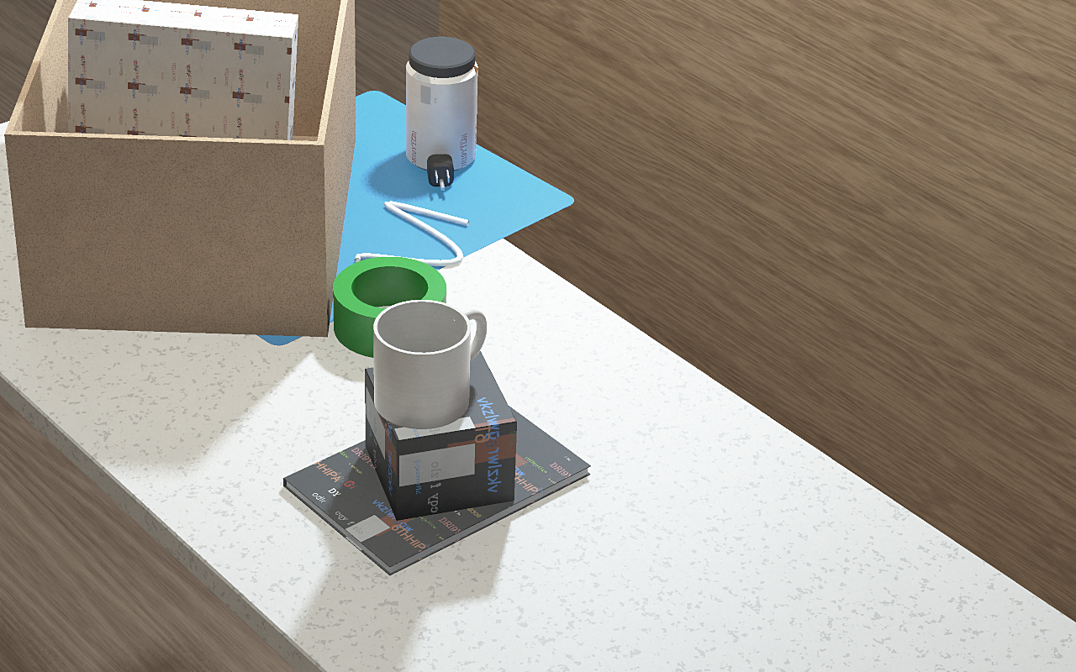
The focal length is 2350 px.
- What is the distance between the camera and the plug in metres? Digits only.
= 2.6
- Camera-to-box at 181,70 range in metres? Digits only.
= 2.3
